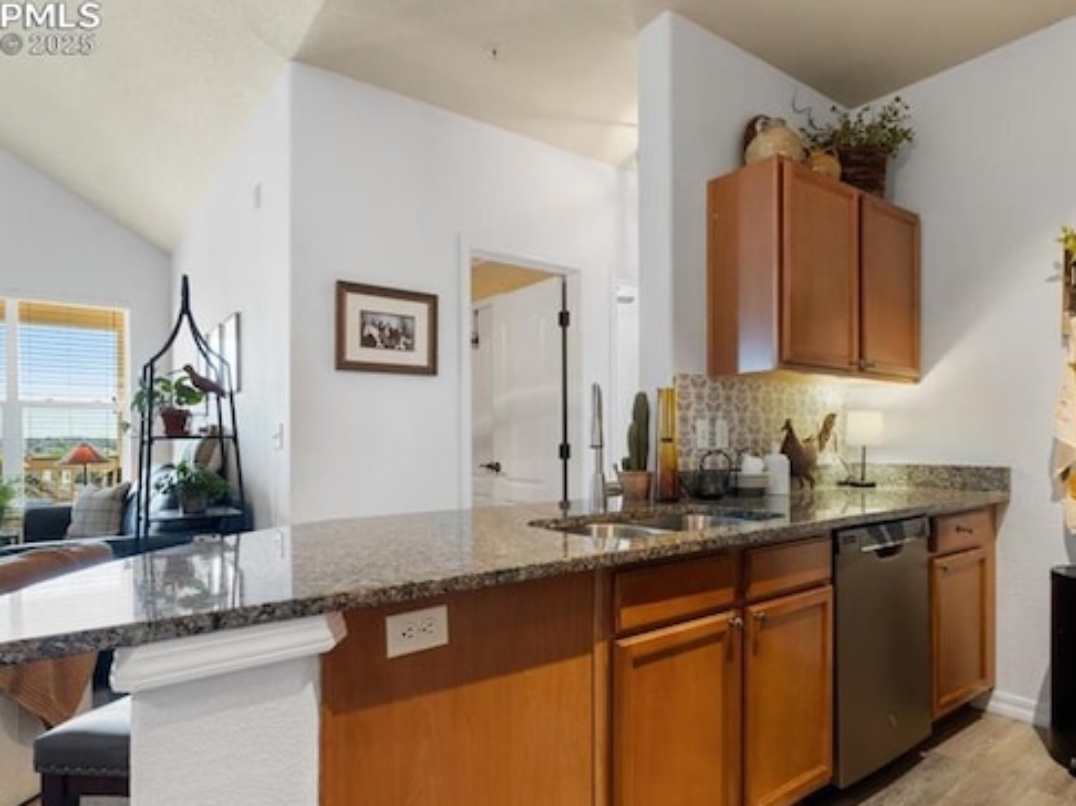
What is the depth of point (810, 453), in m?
3.04
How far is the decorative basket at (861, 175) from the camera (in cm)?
298.8
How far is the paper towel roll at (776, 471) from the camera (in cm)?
281.1
